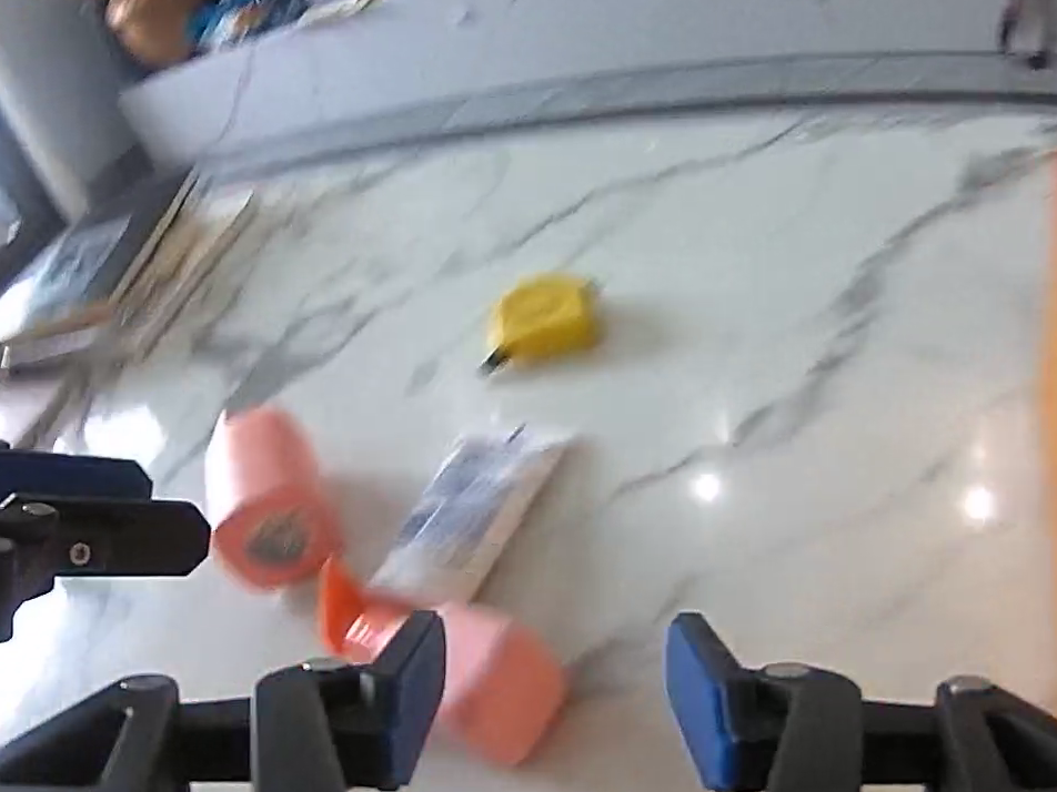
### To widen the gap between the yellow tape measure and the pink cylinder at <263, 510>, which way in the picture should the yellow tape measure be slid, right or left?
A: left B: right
B

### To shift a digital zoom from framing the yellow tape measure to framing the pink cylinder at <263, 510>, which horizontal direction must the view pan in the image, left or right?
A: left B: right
A

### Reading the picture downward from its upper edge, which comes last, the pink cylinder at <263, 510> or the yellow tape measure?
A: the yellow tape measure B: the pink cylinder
B

